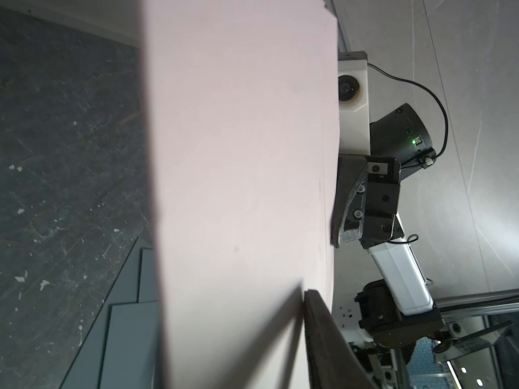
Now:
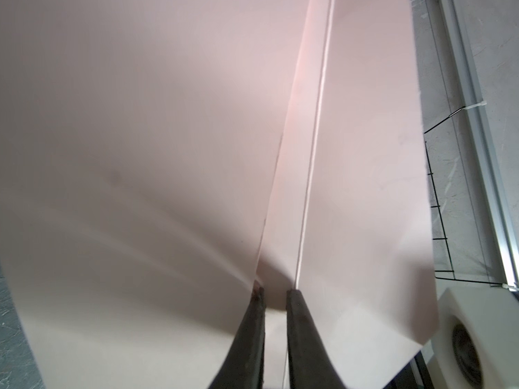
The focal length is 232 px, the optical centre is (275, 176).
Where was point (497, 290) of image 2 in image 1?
moved
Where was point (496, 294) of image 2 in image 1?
moved
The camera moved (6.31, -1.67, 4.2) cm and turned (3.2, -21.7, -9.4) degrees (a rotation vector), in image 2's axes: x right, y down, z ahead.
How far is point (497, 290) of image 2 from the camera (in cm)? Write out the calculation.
Match in image 1: it moved, so can't triangulate
Depth ≈ 7.7 cm
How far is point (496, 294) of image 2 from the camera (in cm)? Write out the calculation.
Match in image 1: it moved, so can't triangulate
Depth ≈ 7.6 cm
